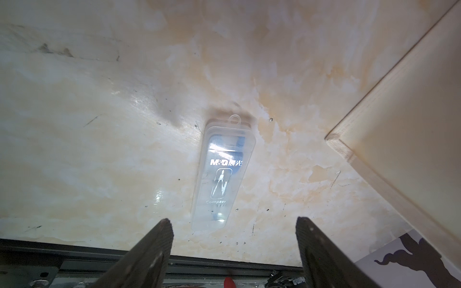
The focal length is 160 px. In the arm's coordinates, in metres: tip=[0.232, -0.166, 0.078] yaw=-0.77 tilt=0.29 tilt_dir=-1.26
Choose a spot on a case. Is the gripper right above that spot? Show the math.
Case: pixel (222, 171)
Spot straight below the gripper: (215, 165)
Error right in the image ≈ 0.006 m
Error up in the image ≈ -0.009 m
Image right, in the arm's axes = (cos(yaw), sin(yaw)) = (cos(-0.77), sin(-0.77)) = (0.718, -0.696)
Image up, in the arm's axes = (-sin(yaw), cos(yaw)) = (0.696, 0.718)
Move = error right × image right + error up × image up = 0.006 × (0.718, -0.696) + (-0.009) × (0.696, 0.718) = (-0.002, -0.011) m
Target = tip + move = (0.232, -0.166) + (-0.002, -0.011) = (0.230, -0.177) m
Distance to move = √((-0.002)² + (-0.011)²) = 0.011 m
Lined up (within 0.02 m)? 0.011 < 0.02, so yes
